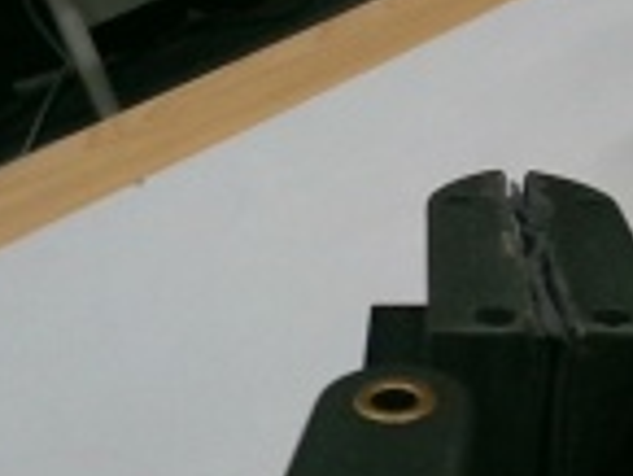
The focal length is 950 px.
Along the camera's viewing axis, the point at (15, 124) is 1.73 meters out.
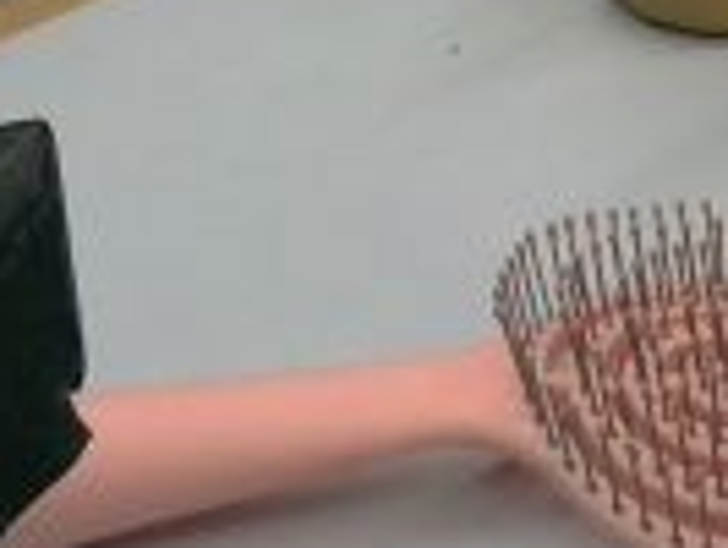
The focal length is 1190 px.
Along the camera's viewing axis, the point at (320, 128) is 0.33 meters out.
